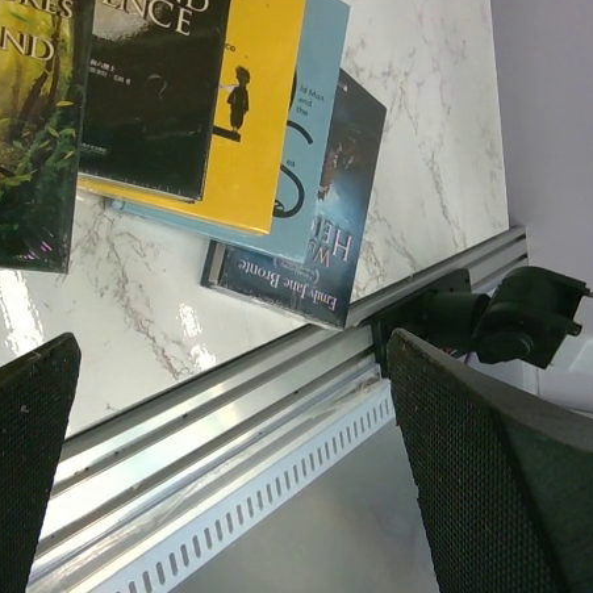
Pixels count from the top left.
**Question:** what sideways direction should the black book at (163, 11) move in to be centred in the image horizontally?
**Answer:** Right.

**Question:** From the camera's view, does the gripper sit left or right of the dark blue book at (312, 289)?
**Answer:** Left.

**Question:** If someone slid the black book at (163, 11) over to the dark blue book at (312, 289), would it travel up or down in the frame?
**Answer:** Down.

